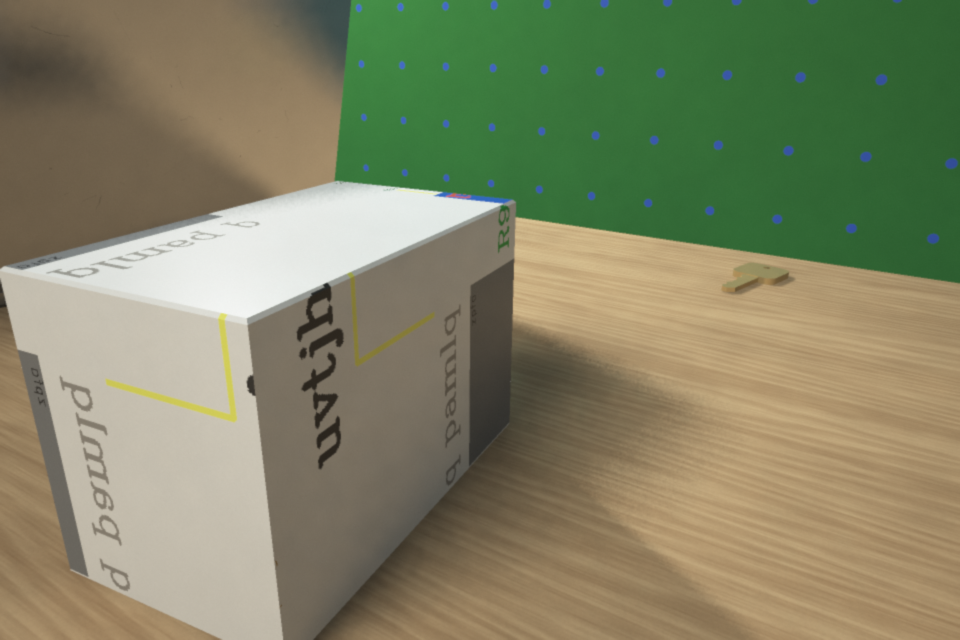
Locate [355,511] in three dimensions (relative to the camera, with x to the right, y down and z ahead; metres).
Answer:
(-0.027, 0.042, 0.156)

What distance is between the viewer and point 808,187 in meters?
0.55

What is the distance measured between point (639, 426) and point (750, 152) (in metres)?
0.40

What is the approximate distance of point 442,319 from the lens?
0.18 m

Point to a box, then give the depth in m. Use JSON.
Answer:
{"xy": [266, 394], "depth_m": 0.123}

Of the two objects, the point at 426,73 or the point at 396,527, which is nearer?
the point at 396,527

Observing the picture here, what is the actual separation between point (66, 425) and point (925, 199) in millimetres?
551

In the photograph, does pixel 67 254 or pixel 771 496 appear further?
pixel 771 496

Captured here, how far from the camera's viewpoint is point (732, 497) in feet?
0.66

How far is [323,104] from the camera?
0.42m

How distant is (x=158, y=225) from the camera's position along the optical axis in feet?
1.23

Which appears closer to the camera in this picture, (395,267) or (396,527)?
(395,267)

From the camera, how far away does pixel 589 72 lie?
613 mm

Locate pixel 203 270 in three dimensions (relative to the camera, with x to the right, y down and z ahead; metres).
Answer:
(-0.054, -0.010, 0.141)

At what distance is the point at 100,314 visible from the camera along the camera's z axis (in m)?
0.13

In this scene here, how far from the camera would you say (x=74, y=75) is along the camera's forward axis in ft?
1.02

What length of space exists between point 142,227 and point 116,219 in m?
0.01

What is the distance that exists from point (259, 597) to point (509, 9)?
60.0 centimetres
